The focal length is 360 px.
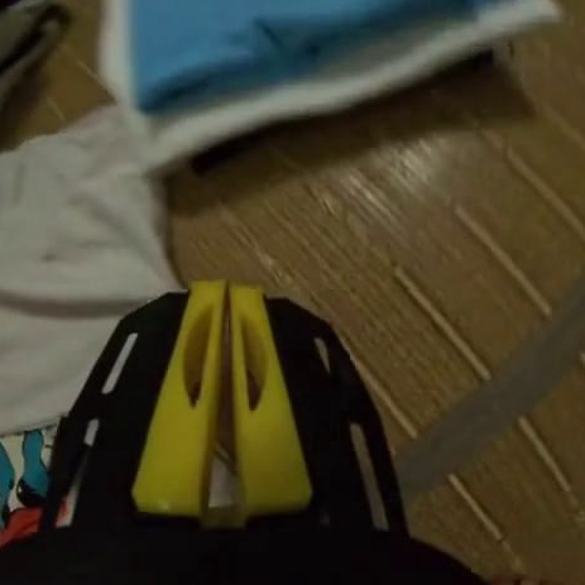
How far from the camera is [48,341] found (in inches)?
11.36

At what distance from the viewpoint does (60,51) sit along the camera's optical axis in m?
0.335

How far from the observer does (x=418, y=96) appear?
23.4cm

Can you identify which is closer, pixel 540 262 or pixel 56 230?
pixel 540 262

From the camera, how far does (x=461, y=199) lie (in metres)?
0.225

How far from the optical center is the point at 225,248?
259mm

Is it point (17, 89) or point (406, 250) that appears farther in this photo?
point (17, 89)

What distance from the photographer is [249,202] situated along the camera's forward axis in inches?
10.11

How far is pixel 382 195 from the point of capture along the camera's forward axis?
0.236m

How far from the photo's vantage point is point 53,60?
1.103ft

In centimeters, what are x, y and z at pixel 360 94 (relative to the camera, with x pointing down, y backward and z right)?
(-12.0, -19.8, 4.5)

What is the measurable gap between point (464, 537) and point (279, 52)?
13.39 inches

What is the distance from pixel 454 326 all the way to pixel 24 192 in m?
0.429

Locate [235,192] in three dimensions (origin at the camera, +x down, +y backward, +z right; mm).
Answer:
(-76, -260, -42)

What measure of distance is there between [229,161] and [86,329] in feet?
0.632

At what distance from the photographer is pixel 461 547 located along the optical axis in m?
0.202

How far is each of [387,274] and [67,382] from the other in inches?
11.34

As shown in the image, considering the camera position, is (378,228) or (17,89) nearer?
(378,228)

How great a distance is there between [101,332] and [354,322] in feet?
0.689

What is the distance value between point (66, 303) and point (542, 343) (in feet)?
1.250

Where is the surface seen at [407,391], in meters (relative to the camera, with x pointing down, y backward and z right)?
(0.063, -0.223, 0.076)
